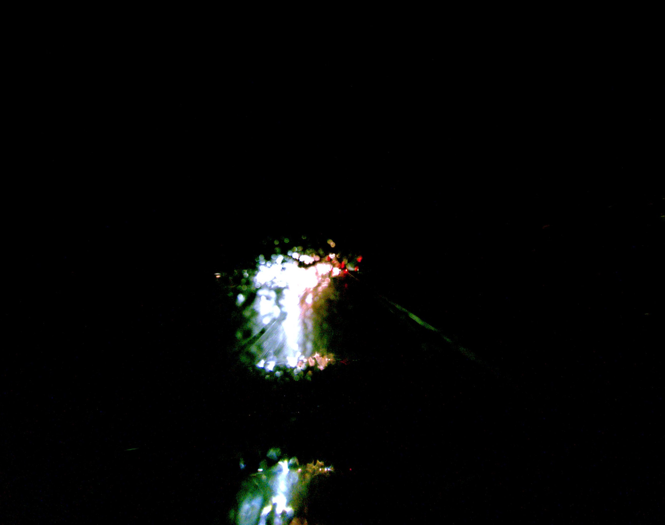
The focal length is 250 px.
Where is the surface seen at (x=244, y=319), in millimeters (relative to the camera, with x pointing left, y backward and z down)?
(2526, -6814, 1587)

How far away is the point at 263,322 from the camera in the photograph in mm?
6542

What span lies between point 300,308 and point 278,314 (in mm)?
1488

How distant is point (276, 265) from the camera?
15.8 m

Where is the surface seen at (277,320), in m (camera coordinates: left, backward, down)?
(1.58, -6.56, 1.56)

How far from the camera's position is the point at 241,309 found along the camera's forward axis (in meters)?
8.27

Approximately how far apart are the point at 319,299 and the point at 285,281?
617cm

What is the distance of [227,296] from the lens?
441 inches

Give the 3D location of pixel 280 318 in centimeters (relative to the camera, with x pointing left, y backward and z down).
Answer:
(158, -686, 157)

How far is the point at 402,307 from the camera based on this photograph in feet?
26.4

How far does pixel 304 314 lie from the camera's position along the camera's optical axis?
293 inches

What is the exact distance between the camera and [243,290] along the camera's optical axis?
47.0ft

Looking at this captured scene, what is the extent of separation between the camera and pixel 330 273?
22.6 meters

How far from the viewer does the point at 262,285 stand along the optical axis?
15562 millimetres
